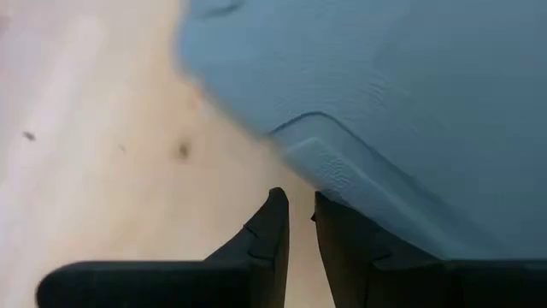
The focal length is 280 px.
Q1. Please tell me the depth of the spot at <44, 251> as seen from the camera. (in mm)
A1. 146

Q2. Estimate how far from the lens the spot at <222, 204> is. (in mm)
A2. 143

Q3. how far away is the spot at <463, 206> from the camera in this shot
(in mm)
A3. 111

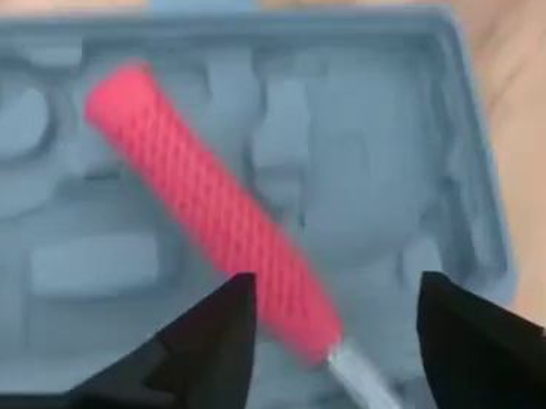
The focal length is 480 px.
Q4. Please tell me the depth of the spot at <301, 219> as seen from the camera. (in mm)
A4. 192

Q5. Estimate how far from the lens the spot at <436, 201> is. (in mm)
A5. 203

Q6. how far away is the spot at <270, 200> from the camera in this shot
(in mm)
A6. 192

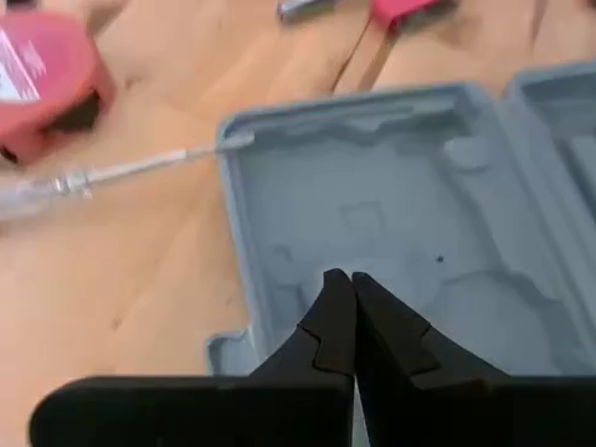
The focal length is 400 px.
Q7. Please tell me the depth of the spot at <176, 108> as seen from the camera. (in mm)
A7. 189

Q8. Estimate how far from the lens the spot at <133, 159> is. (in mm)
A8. 178

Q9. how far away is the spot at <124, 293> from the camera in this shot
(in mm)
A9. 157

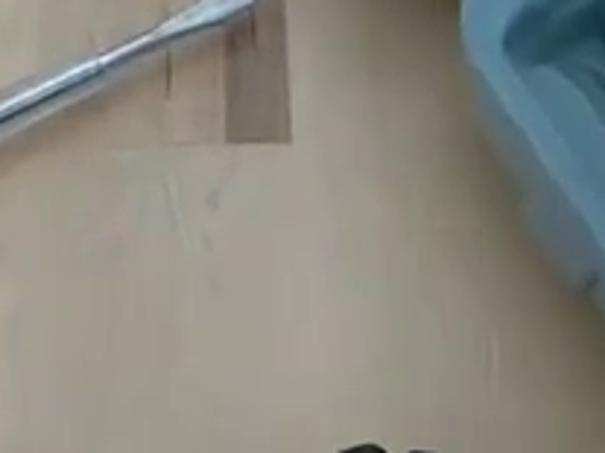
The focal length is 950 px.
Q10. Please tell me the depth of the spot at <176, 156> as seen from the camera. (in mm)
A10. 140

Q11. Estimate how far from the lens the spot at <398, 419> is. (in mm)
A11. 128

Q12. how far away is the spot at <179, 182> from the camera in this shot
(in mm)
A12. 139

